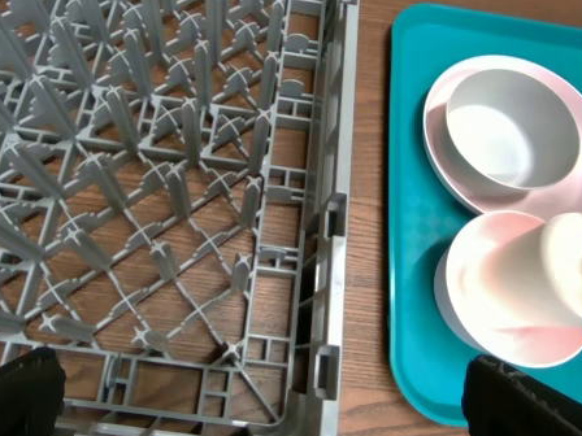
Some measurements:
1. How far away does pixel (44, 270) sit from the point where this was shot?
Around 0.308 m.
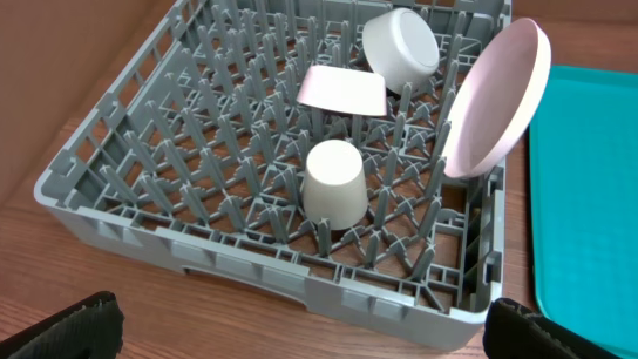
2. How far away does pixel (359, 188) sit from the point where this was shot?
Around 0.401 m.
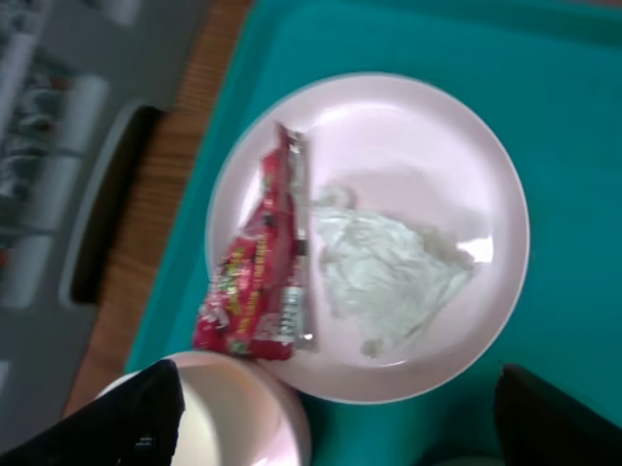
3. How far away does pixel (301, 332) sit from the point where this was shot?
Around 0.254 m.
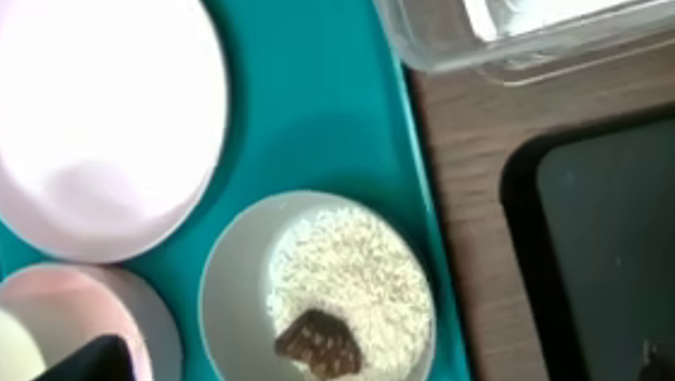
4. How far away does pixel (411, 355) sit from the point where this was shot?
Around 0.389 m.
